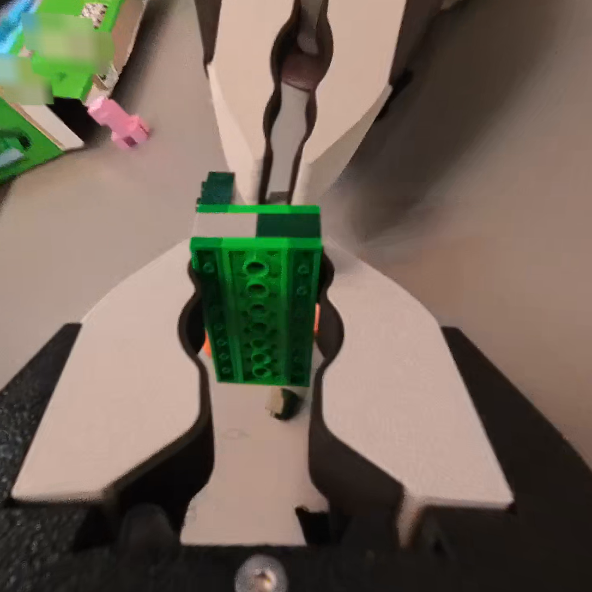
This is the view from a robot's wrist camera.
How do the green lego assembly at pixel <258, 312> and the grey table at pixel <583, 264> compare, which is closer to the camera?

the green lego assembly

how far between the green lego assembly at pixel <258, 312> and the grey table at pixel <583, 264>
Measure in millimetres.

approximately 111 millimetres

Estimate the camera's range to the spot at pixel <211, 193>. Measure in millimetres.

approximately 118 millimetres

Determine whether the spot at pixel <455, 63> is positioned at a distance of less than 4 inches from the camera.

no

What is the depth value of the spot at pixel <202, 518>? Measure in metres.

approximately 0.169 metres

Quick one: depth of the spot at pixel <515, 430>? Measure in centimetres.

approximately 7.6 centimetres

